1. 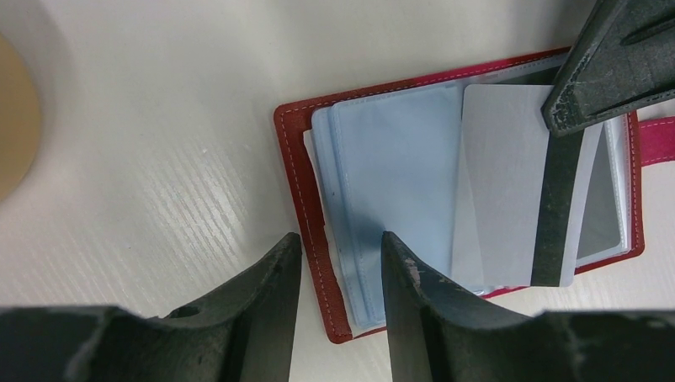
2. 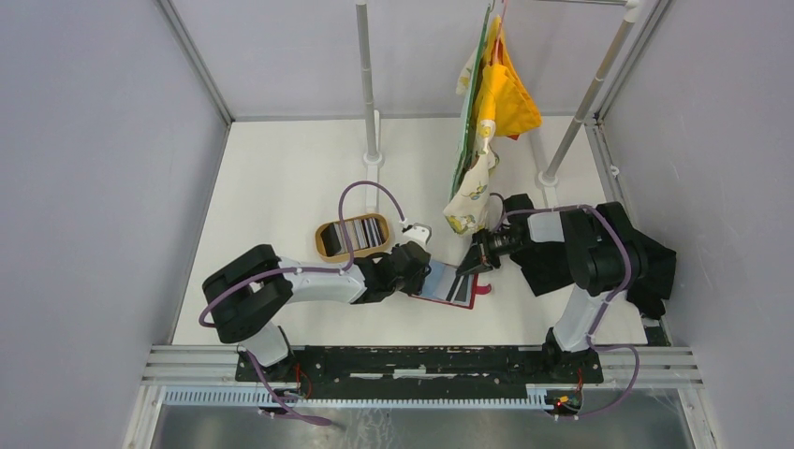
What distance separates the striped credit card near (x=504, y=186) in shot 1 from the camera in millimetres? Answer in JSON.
{"result_mm": 151}
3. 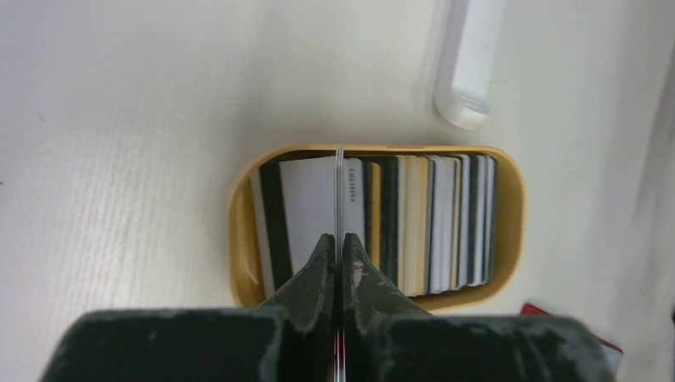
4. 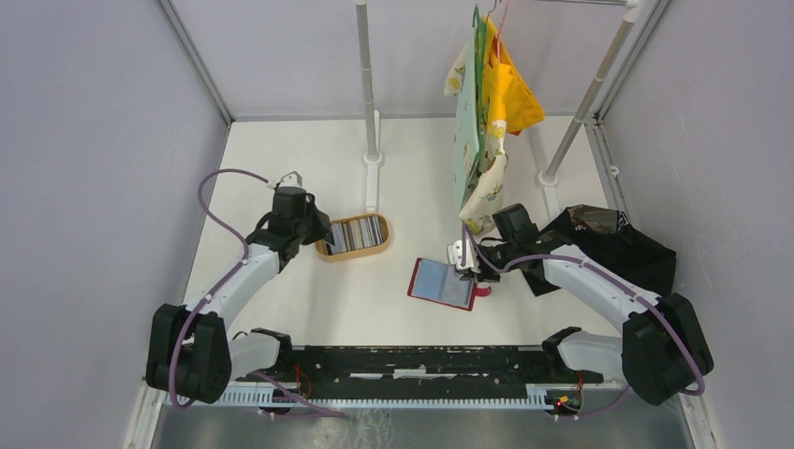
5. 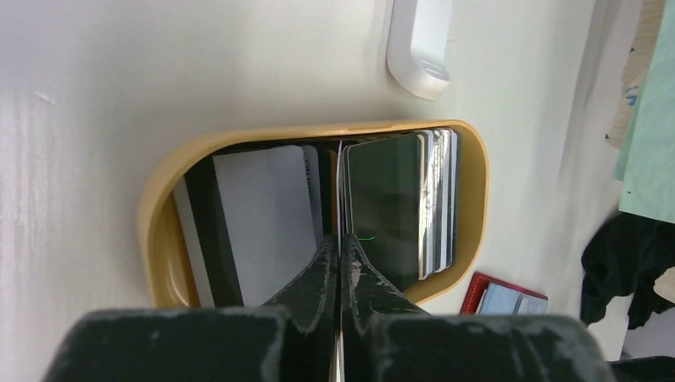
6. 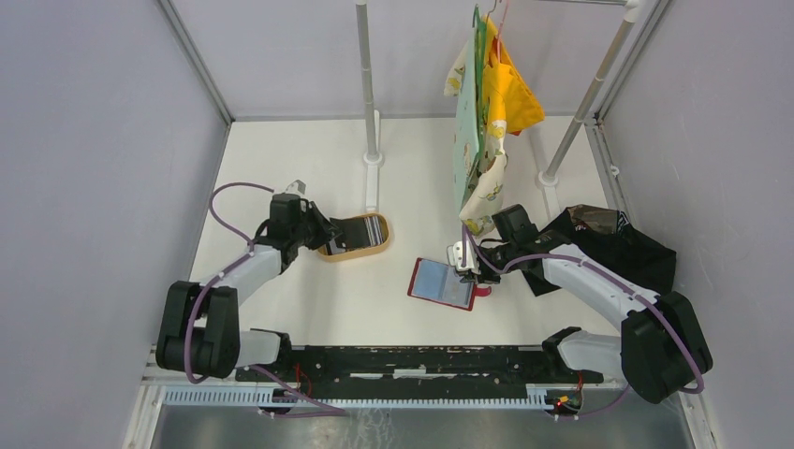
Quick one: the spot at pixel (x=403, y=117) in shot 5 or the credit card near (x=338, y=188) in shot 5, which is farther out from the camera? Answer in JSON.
{"result": "spot at pixel (x=403, y=117) in shot 5"}
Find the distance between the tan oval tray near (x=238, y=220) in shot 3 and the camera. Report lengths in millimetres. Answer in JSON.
{"result_mm": 210}
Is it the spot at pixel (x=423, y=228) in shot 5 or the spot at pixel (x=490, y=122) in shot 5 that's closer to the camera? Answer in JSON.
{"result": "spot at pixel (x=423, y=228) in shot 5"}
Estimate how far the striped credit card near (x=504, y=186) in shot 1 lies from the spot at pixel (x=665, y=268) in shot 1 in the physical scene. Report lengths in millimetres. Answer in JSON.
{"result_mm": 111}
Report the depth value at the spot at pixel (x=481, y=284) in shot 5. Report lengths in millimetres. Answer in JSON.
{"result_mm": 309}
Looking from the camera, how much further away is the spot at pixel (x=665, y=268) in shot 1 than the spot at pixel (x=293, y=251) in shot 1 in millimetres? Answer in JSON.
{"result_mm": 59}
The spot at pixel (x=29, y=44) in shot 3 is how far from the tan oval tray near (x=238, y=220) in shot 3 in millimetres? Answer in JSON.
{"result_mm": 127}
